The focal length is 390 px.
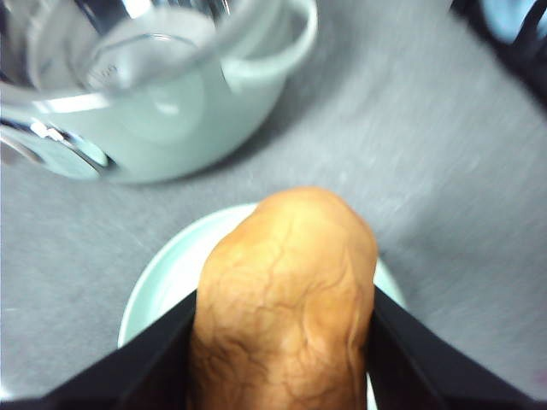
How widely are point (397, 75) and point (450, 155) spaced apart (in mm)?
87

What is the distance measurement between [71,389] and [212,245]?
9.22 inches

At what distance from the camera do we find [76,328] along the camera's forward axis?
302 mm

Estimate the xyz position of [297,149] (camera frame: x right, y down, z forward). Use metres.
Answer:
(0.015, -0.047, 0.334)

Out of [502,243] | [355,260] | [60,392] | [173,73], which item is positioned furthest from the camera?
[502,243]

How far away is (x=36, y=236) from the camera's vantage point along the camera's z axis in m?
0.327

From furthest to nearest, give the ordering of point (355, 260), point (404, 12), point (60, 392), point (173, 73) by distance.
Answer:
point (404, 12) → point (173, 73) → point (355, 260) → point (60, 392)

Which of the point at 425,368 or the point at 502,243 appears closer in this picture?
the point at 425,368

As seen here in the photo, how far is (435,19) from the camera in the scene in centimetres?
36.4

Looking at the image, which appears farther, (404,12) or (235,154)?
(404,12)

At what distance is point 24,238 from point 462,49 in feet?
1.372

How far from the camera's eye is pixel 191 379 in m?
0.096

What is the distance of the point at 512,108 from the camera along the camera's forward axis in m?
0.333

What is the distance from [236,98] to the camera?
0.256 m

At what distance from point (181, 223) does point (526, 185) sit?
28.2 centimetres

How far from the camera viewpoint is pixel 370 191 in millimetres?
319

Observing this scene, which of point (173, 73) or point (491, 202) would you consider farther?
point (491, 202)

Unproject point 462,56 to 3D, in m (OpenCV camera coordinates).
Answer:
(0.164, -0.133, 0.351)

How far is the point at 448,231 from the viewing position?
30.6 centimetres

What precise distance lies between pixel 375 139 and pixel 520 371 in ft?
0.667

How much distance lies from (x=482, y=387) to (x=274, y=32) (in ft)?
0.751

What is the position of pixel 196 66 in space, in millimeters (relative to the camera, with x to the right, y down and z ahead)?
(-47, -76, 213)

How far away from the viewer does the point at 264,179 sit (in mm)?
328
